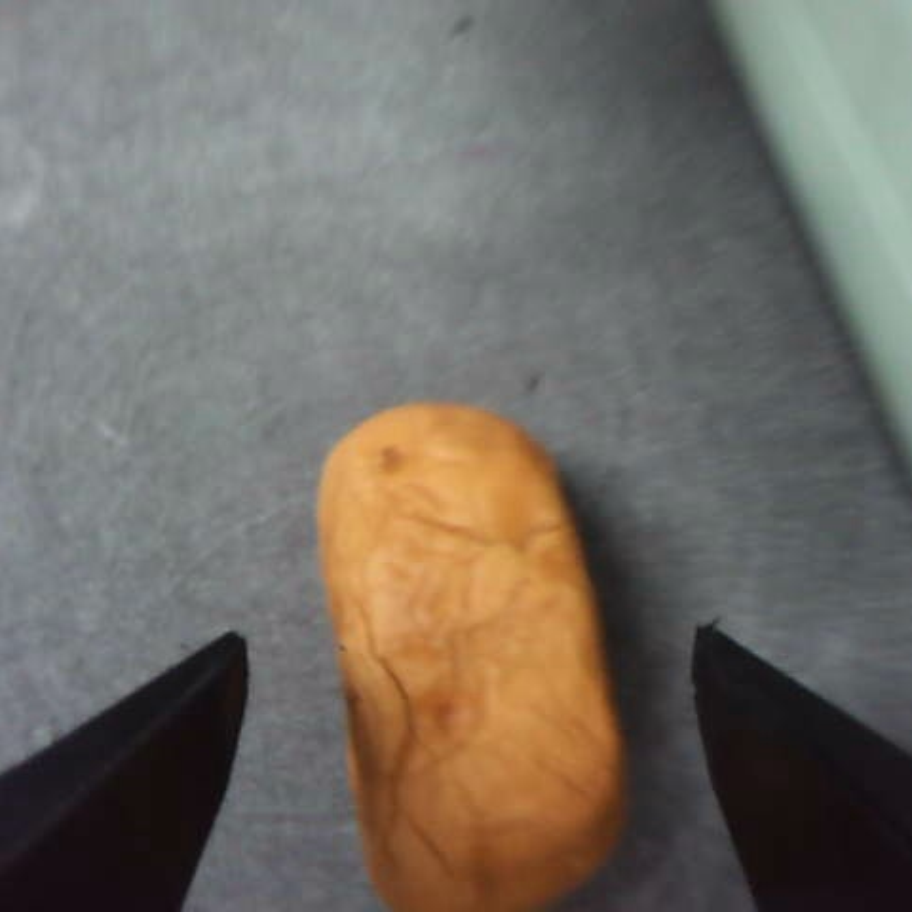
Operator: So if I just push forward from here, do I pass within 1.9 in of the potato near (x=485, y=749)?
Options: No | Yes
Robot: Yes
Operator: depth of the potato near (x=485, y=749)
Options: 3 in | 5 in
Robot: 5 in
